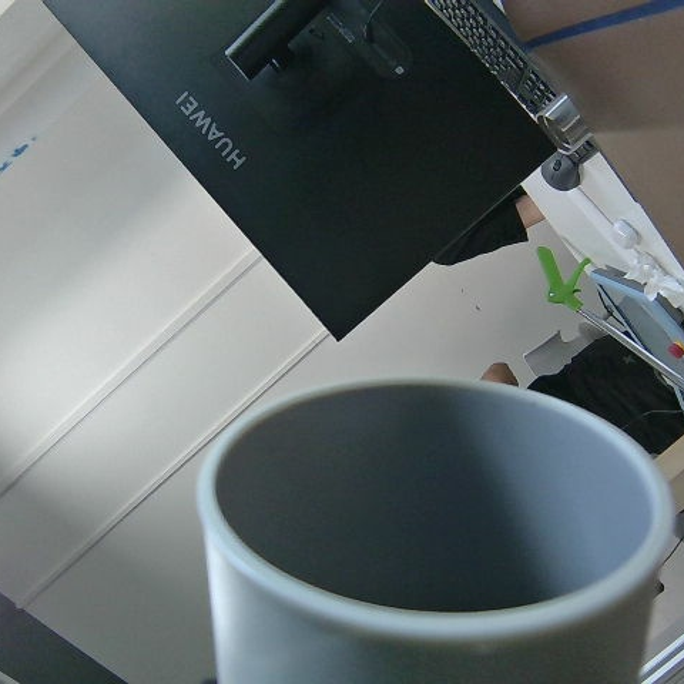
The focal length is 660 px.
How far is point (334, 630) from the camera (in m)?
0.083
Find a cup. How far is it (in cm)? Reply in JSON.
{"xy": [429, 570], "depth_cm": 15.1}
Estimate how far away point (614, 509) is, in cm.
11.8
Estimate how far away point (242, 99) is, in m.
0.724
